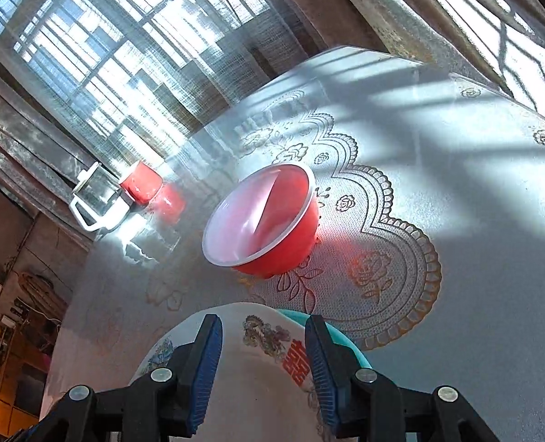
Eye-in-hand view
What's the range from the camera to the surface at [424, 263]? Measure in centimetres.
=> Approximately 17.6 cm.
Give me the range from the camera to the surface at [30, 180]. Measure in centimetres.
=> Approximately 95.1 cm.
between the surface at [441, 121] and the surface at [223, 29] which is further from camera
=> The surface at [223, 29].
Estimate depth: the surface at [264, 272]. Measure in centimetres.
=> Approximately 23.0 cm.
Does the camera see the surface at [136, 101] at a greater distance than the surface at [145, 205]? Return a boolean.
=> True
